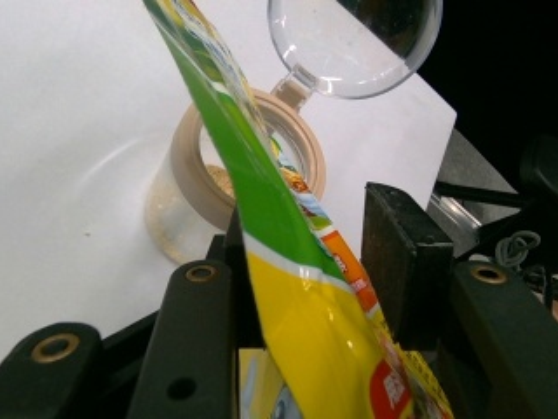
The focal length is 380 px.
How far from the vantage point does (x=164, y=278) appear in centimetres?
24.1

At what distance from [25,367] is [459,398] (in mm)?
70

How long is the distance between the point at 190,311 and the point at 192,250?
0.195 metres

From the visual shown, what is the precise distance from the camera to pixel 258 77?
337 millimetres

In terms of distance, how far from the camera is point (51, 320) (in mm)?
206

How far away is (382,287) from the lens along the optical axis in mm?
90

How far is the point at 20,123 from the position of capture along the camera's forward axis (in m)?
0.233

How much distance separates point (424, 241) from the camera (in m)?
0.075

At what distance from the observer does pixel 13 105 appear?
0.235 meters

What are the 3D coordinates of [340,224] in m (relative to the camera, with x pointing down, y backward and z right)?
(0.013, -0.321, 0.052)

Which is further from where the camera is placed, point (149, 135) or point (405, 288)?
point (149, 135)

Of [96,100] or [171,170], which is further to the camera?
[96,100]

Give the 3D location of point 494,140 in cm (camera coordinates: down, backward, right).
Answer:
(-22.7, -123.2, 70.9)

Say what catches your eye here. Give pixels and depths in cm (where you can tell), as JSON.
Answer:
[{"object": "jar", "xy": [176, 210]}, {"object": "white sheet", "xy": [20, 131], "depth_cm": 23.2}]

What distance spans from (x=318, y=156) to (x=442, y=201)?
4.344 ft

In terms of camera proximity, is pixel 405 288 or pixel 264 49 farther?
pixel 264 49

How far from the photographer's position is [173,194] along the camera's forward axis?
10.32 inches

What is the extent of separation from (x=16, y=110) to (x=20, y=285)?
10.9 centimetres
